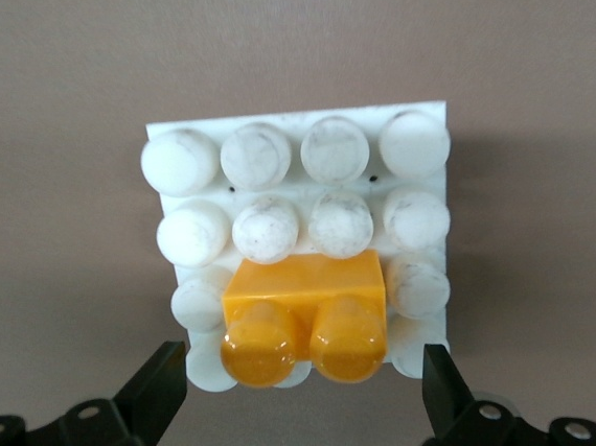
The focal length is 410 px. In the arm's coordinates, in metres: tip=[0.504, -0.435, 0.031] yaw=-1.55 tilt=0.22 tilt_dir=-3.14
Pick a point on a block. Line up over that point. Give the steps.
Block: pixel (304, 313)
Going straight down, the gripper lands at: (306, 352)
Offset right in the image: about 0.000 m
Offset up in the image: about 0.021 m
Image right, in the arm's axes = (cos(yaw), sin(yaw)) = (cos(-1.55), sin(-1.55)) = (0.021, -1.000)
Image up, in the arm's axes = (-sin(yaw), cos(yaw)) = (1.000, 0.021)
Move = offset right * image right + offset up * image up = 0.000 * (0.021, -1.000) + 0.021 * (1.000, 0.021) = (0.021, 0.000) m
New position = tip + move = (0.504, -0.435) + (0.021, 0.000) = (0.525, -0.435) m
Length of the move = sqrt(0.021^2 + 0.000^2) = 0.021 m
Lined up before moving (within 0.02 m)? 0.021 >= 0.02, so no
